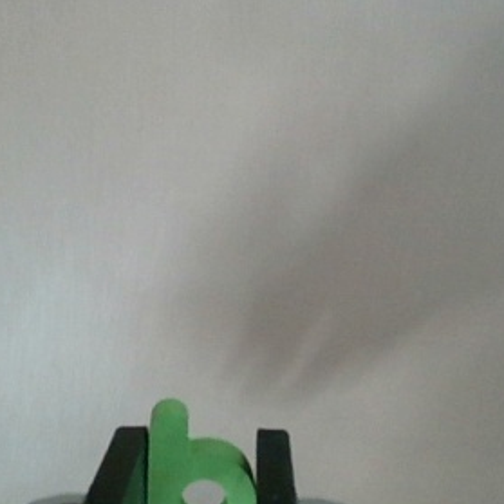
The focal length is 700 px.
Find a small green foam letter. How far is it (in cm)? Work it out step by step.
Location: (185, 461)
Edge pixels: (148, 475), (249, 477)
Size in the image = √((249 - 148)² + (477 - 475)²) = 101 px
True size ≈ 2.1 cm
Distance from the camera = focal length · true size / size in the image = 700 · 2.1 / 101 = 14.6 cm
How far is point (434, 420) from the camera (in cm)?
20.2
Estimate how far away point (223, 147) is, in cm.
19.5
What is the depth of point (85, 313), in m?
0.204
